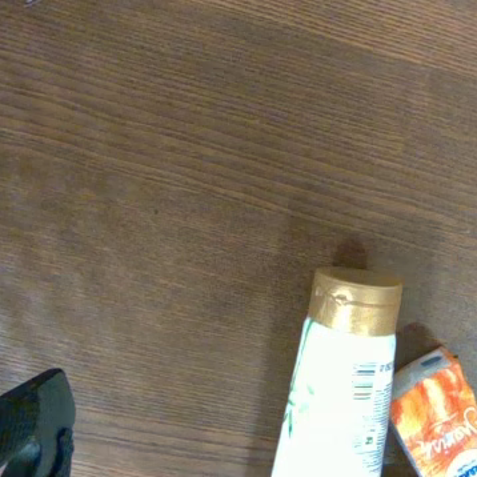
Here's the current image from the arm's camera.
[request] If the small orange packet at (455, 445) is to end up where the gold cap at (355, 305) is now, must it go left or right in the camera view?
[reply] Left.
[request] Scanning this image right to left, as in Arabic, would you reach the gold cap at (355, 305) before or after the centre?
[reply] Before.
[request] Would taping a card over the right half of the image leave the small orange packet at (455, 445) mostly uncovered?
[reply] No.
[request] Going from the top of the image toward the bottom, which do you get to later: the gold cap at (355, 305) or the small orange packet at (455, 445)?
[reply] The small orange packet.
